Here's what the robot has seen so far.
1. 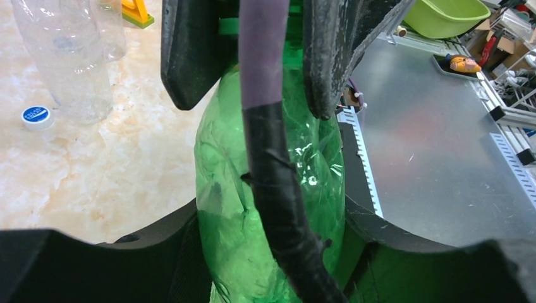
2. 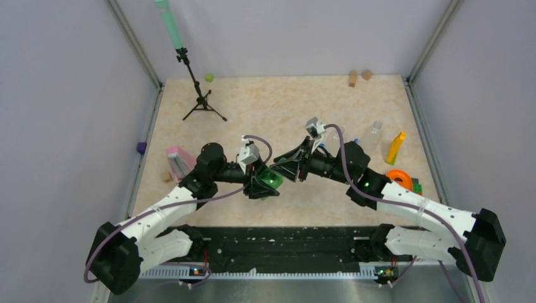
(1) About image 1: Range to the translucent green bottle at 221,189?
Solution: 8.3 centimetres.
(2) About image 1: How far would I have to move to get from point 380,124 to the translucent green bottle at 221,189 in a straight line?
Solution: 49.8 centimetres.
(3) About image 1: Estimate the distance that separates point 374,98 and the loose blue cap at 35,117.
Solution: 55.8 centimetres.
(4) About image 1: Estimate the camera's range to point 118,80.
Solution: 41.6 centimetres.
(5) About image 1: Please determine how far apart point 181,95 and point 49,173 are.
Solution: 34.1 centimetres.
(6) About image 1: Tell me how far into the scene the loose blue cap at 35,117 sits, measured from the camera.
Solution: 33.3 centimetres.
